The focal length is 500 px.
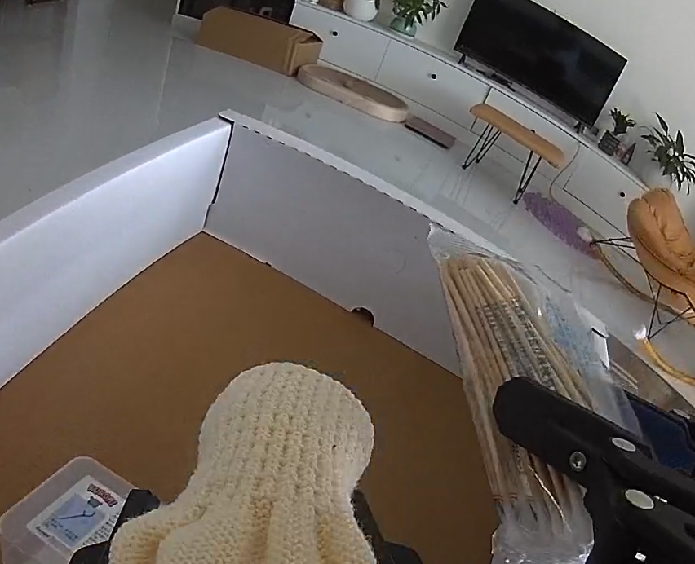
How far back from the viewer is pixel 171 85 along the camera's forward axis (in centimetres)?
204.8

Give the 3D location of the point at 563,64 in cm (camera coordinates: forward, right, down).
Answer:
(242.8, 123.3, -122.9)

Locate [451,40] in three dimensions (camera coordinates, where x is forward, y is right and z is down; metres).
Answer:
(2.614, 0.647, -1.390)

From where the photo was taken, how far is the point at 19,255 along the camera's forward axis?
0.187m

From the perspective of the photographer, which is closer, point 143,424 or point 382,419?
point 143,424

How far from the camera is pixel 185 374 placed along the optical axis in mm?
270

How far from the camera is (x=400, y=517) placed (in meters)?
0.256

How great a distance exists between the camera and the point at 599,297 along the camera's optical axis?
1.933m

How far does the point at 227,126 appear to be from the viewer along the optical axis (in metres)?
0.320

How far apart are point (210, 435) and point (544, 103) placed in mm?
2960

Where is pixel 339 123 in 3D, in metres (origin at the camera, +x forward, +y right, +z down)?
(2.250, -0.011, -0.734)

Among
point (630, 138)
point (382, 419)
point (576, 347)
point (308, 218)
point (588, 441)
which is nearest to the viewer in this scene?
point (588, 441)

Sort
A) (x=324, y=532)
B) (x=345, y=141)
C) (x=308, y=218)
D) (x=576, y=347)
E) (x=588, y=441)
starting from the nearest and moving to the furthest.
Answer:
(x=324, y=532) → (x=588, y=441) → (x=576, y=347) → (x=308, y=218) → (x=345, y=141)

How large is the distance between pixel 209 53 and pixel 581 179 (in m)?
2.130

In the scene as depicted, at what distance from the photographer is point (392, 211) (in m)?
0.320

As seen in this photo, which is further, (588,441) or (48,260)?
(48,260)

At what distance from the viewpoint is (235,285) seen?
1.119 ft

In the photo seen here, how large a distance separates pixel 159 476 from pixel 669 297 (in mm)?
1966

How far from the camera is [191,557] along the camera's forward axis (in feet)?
0.231

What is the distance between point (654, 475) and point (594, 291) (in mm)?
2092

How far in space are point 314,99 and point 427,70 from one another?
2.254ft

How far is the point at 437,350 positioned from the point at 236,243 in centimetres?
16.7

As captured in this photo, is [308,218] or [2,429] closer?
[2,429]
